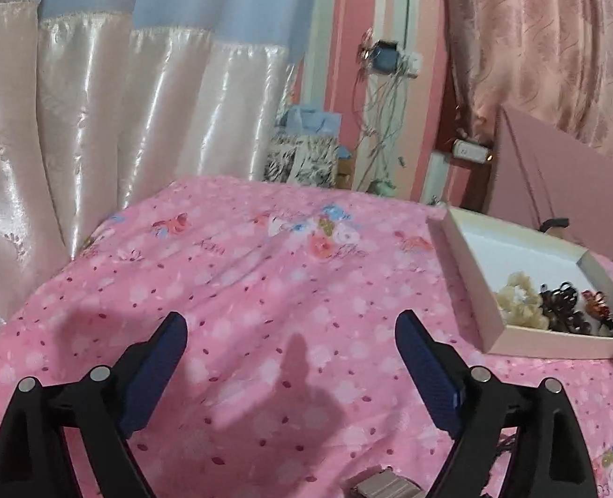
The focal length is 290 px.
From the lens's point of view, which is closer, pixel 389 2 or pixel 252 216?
pixel 252 216

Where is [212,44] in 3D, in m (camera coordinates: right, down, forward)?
(-0.135, -0.303, 0.335)

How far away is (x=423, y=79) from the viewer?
0.86 meters

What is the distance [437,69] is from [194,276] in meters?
1.07

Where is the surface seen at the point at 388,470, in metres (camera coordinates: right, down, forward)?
(0.043, 0.111, 0.110)

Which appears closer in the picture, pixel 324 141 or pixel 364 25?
pixel 324 141

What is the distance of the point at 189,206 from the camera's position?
331mm

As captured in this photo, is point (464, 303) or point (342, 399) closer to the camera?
point (342, 399)

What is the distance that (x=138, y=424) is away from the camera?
0.196 feet

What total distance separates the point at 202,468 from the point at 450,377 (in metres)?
0.12

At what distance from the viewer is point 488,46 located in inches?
28.06

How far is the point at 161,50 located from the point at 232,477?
0.42 metres

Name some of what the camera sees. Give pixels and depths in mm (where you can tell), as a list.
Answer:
- box (468,263): 270 mm
- brown strap (389,495)

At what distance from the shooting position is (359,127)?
983mm

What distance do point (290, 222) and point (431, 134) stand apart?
88.5 centimetres

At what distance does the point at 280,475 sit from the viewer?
0.364ft

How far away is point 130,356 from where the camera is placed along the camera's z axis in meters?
0.07

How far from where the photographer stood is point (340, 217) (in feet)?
1.13
